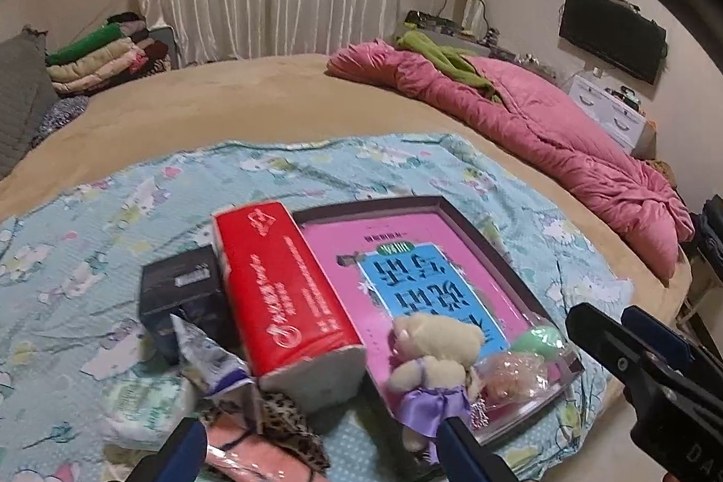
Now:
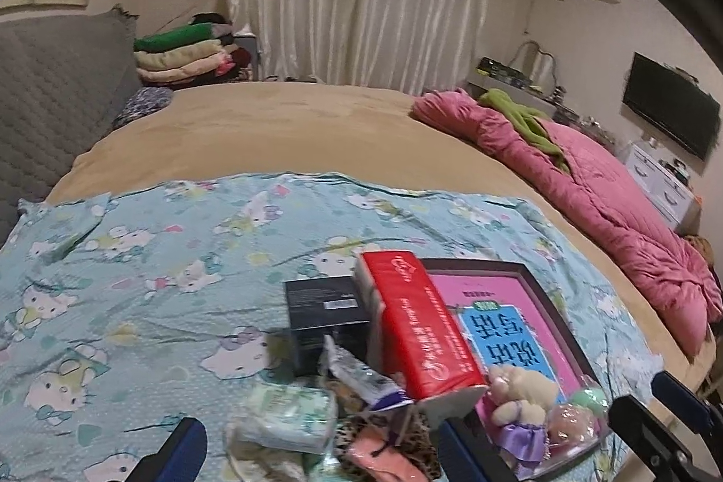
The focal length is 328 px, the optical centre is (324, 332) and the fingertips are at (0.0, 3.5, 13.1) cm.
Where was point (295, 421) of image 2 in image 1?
[140, 417]
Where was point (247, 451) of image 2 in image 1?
[118, 454]
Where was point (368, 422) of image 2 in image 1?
[220, 409]
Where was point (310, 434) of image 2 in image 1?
[153, 431]
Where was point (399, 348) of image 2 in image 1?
[243, 316]
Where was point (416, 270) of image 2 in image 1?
[277, 220]
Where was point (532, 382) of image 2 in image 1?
[437, 331]
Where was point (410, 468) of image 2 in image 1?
[282, 460]
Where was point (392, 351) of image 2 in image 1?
[238, 320]
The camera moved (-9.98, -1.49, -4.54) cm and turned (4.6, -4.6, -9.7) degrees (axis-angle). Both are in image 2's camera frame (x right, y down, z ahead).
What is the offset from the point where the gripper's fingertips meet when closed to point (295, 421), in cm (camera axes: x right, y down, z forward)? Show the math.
In image 1: (140, 417)
Lens distortion: too large to triangulate
Estimated depth ≈ 25.1 cm
Right of the camera ≈ -2.3 cm
Down from the camera ≈ 7.0 cm
From the fingertips = (right, down, depth) − fingertips = (-2.3, 7.0, 25.1) − (0.0, 3.5, 13.1) = (-2.3, 3.5, 12.0) cm
Would closing now pinch that exact spot? no
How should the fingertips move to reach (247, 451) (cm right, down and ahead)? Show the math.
In image 1: (118, 454)
Lens distortion: too large to triangulate
Estimated depth ≈ 27.0 cm
Right of the camera ≈ -6.7 cm
Down from the camera ≈ 10.5 cm
From the fingertips = (right, down, depth) − fingertips = (-6.7, 10.5, 27.0) − (0.0, 3.5, 13.1) = (-6.7, 7.0, 13.9) cm
Would closing now pinch that exact spot? no
